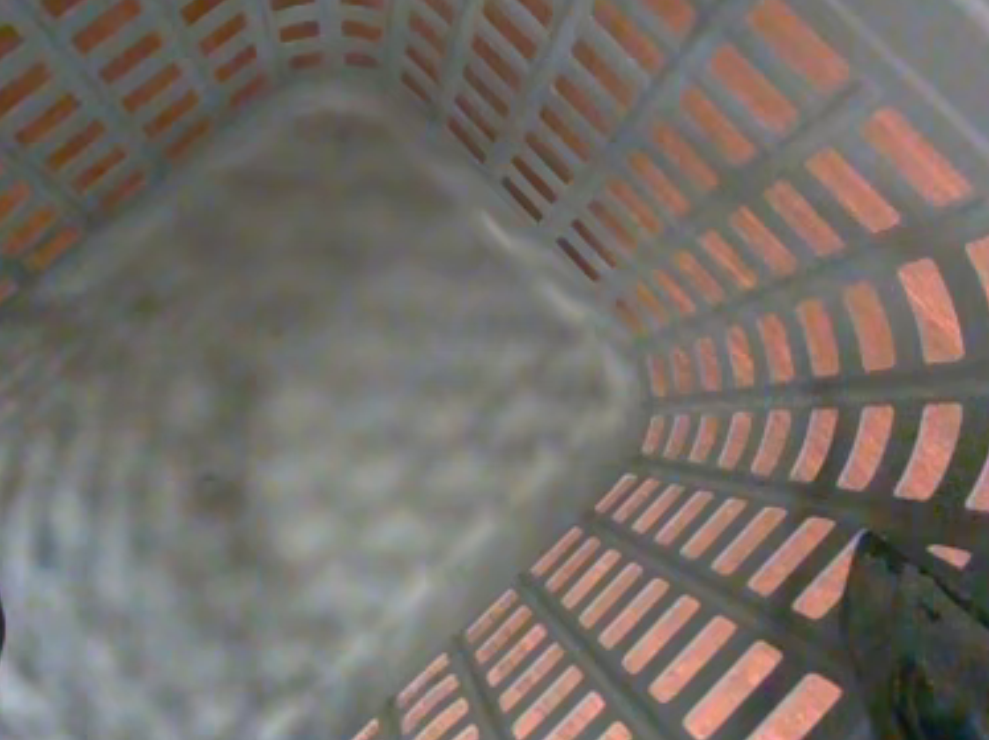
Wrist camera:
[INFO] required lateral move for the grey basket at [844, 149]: right
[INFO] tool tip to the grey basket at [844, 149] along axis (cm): 11.9
